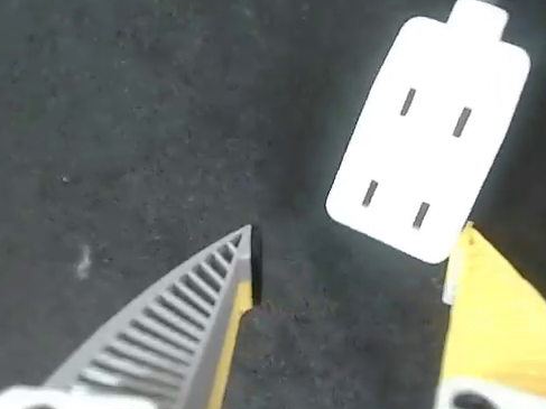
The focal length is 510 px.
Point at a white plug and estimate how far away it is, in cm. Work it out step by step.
Pixel: (436, 114)
Edge pixels: (380, 240), (487, 4)
Apparent size = √((487 - 380)² + (240 - 4)²) = 259 px
Real size ≈ 5.6 cm
Distance = focal length · real size / apparent size = 510 · 5.6 / 259 = 11.0 cm
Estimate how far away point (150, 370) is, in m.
0.083
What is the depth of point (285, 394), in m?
0.148
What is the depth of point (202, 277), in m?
0.112
